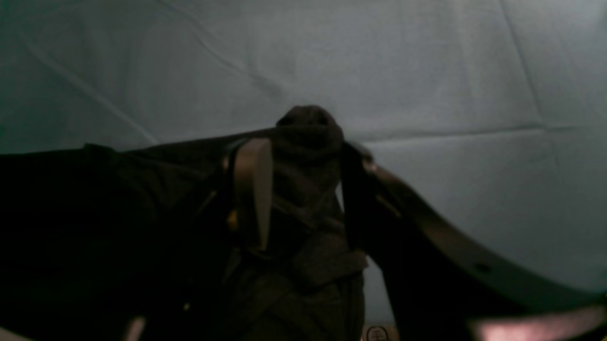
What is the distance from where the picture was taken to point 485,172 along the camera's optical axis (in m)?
0.267

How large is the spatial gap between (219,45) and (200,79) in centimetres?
5.2

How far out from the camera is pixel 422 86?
0.296 meters

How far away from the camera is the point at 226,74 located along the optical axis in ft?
1.028

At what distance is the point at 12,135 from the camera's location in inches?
12.03

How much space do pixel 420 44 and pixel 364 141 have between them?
144 mm

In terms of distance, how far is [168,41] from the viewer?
33.0cm

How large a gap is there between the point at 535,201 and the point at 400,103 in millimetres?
165

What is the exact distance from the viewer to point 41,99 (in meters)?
0.317

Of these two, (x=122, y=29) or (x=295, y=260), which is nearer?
(x=295, y=260)

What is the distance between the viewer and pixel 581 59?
0.296m

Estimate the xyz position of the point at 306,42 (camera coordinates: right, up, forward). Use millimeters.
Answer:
(2, 158, 320)

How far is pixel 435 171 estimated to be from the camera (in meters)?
0.269

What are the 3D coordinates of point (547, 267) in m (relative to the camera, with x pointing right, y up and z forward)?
(0.227, -0.090, 0.240)

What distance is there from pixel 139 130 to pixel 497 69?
16.48 inches

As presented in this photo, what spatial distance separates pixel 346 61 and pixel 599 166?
0.946ft

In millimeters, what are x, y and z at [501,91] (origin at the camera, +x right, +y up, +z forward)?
(221, 89, 290)

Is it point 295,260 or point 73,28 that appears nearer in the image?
point 295,260

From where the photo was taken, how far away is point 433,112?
0.941 feet

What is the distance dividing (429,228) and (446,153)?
0.798ft
